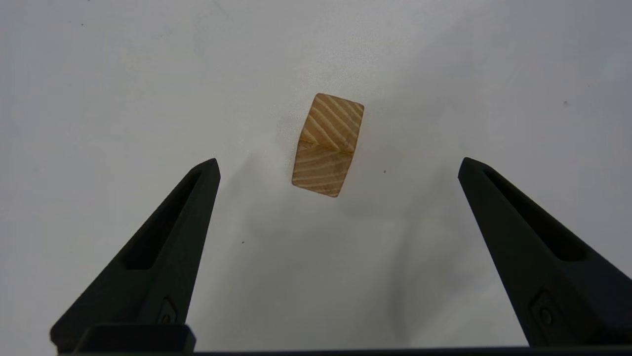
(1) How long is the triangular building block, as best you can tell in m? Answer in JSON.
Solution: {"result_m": 0.048}
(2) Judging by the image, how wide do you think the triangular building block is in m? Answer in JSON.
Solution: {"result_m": 0.024}
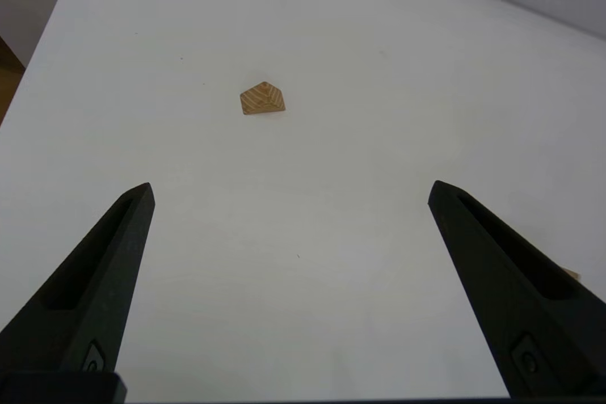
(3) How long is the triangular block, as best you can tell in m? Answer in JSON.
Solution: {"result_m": 0.047}
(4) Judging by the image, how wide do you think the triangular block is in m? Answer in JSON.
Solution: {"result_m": 0.032}
